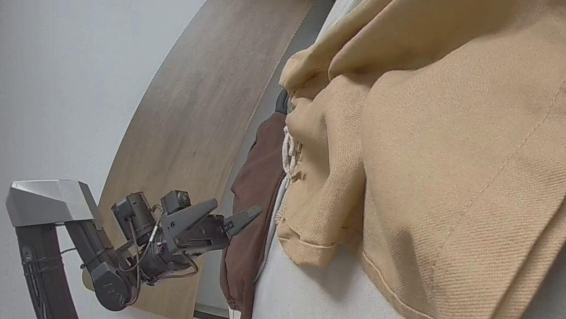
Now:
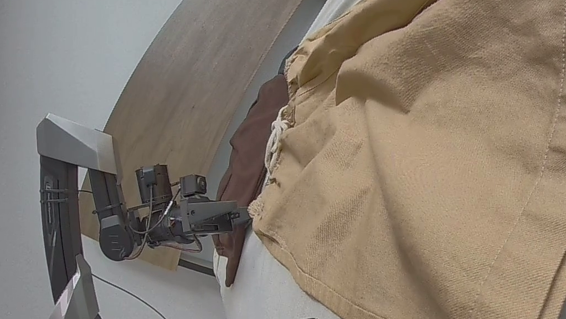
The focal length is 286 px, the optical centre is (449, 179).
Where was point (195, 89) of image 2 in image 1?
[195, 134]
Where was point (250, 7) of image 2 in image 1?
[243, 45]
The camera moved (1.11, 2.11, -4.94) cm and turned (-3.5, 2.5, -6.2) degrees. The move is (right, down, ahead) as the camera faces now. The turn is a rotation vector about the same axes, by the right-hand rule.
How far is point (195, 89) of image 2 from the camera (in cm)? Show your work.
Match in image 1: (195, 134)
Lens distortion: too large to triangulate
Depth by eye ≈ 73.3 cm
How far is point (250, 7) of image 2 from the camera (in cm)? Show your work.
Match in image 1: (243, 45)
Lens distortion: too large to triangulate
Depth by eye ≈ 84.9 cm
